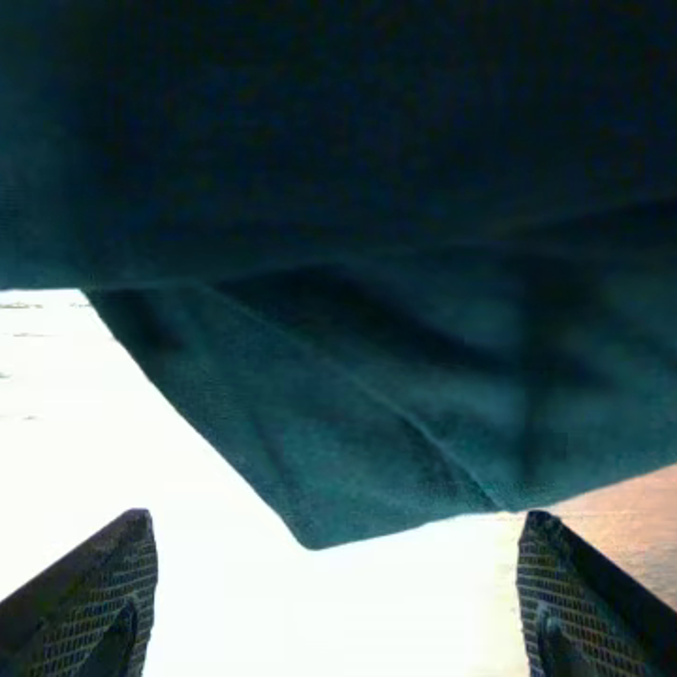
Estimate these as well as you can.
(1) How much up or down, in tool terms, separates the jaws' aim from the fabric seen at (484, 245) (mm)? Use a full sentence.
Solution: In the gripper frame, the fabric seen at (484, 245)'s up/down displacement from the approach line is 42 mm up.
(2) How far should the hand move laterally to line up with the fabric seen at (484, 245) (mm)? Use a full sentence.
Solution: With respect to the gripper tips, the lateral displacement of the fabric seen at (484, 245) is 24 mm right.
(3) fingertips to the fabric seen at (484, 245), forward component along the approach axis only (mm)? Use a full sentence.
Solution: The gripper's remaining advance to be level with the fabric seen at (484, 245) is 27 mm.
